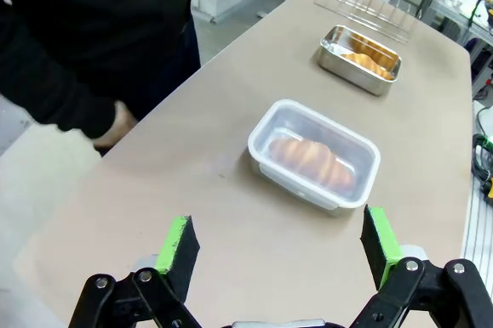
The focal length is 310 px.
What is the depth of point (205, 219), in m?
0.410
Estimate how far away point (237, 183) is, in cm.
45.5
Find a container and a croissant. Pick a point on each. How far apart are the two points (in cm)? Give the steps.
Container: at (288, 120), depth ~ 50.4 cm
Croissant: at (307, 157), depth ~ 46.0 cm
Gap in the image plane ~ 6.3 cm
Depth gap = 50.4 - 46.0 = 4.4 cm
Straight-line distance = sqrt(gap in the image plane**2 + depth gap**2) = sqrt(6.3**2 + 4.4**2) = 7.7 cm
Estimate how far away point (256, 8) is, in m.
2.509
